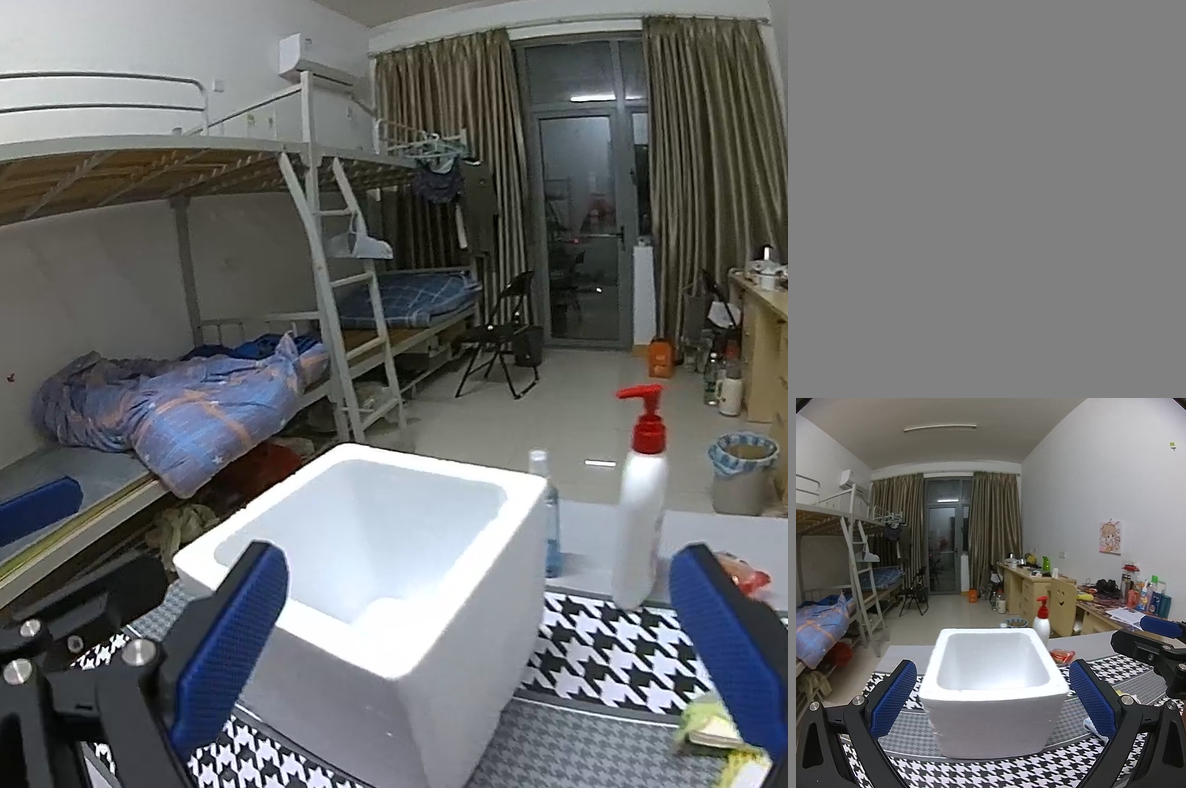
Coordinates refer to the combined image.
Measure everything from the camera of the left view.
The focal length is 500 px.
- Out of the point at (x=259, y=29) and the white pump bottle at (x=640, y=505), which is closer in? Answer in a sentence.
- Between the point at (x=259, y=29) and the white pump bottle at (x=640, y=505), the one closer to the camera is the white pump bottle at (x=640, y=505).
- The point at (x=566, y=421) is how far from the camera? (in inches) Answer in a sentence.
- From where the picture was taken, the point at (x=566, y=421) is about 99.8 inches away.
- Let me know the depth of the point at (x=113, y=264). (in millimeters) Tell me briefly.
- The depth of the point at (x=113, y=264) is 2110 millimeters.
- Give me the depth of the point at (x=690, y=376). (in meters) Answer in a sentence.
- Looking through the camera, the point at (x=690, y=376) is about 2.903 meters away.
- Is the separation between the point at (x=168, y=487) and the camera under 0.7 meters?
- no
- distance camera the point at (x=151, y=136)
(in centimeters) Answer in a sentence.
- The camera is separated from the point at (x=151, y=136) by 125.9 centimeters.
